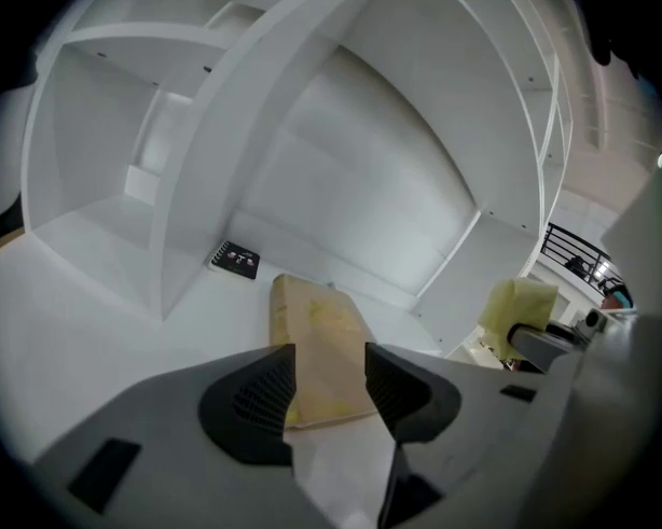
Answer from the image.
How much distance lies between pixel (370, 171) and the book at (317, 348), point to point, in millimetres?
382 mm
So how far away from us is the book at (317, 348) in this picture, in millimetres?
173 mm
How far would I have to move to get from pixel (311, 156) to pixel (342, 119) in a straight line, in millimetres?
109 mm
I need to know which of pixel (400, 284) and pixel (342, 119) is farther from the camera.
pixel (400, 284)
Would pixel (370, 171) be farther from the viewpoint than pixel (264, 133)?
yes
Need the camera-distance difference: pixel (408, 261) minus pixel (311, 156). In millimetres, please.
218 mm
Looking at this photo, what's the depth of pixel (316, 208), in millimetres?
363 mm
